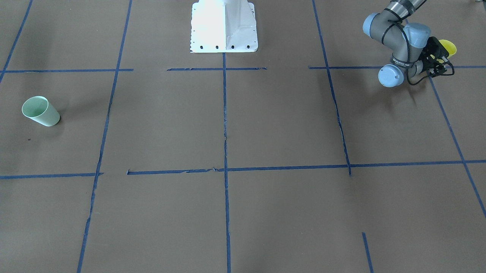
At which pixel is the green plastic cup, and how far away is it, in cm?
(38, 108), 85.0 cm
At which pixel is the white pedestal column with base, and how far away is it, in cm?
(217, 26), 100.0 cm
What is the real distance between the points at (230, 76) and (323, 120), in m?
0.374
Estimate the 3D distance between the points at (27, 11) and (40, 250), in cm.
95.3
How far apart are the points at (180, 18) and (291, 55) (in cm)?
48.8
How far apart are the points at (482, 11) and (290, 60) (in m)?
0.954
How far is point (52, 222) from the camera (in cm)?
75.1
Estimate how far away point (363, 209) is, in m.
0.806
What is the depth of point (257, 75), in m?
0.991
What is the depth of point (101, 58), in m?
0.995
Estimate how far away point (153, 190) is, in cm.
80.2
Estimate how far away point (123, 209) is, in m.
0.775
